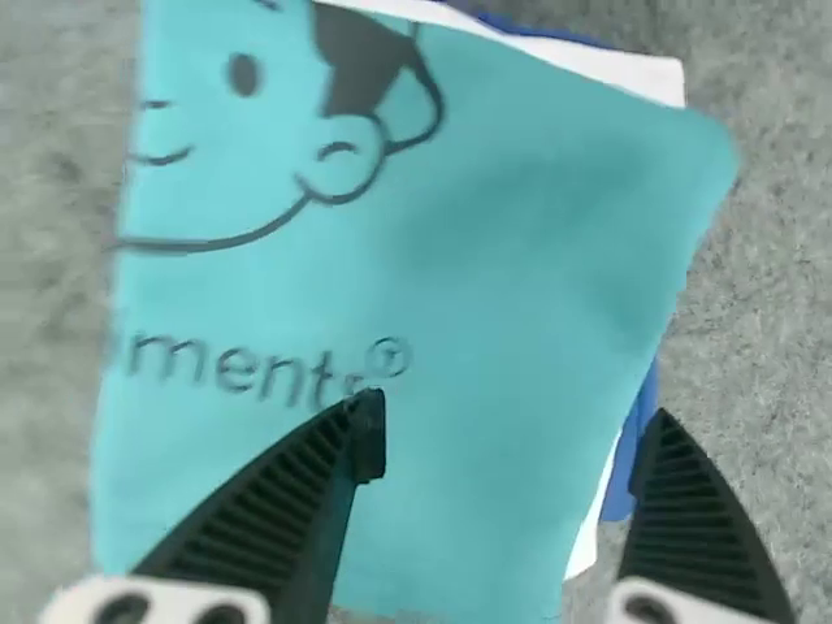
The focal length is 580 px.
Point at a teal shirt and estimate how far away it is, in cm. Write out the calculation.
Location: (391, 260)
Edge pixels: (113, 276), (659, 338)
Apparent span = √((659 − 113)² + (338 − 276)²) = 550 px
Actual span ≈ 14.5 cm
Distance = focal length × actual span ÷ apparent span = 580 × 14.5 ÷ 550 = 15.3 cm
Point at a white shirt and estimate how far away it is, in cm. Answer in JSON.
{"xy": [636, 72], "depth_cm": 16.5}
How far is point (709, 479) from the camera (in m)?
0.10
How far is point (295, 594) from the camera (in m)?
0.08
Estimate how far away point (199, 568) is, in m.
0.08
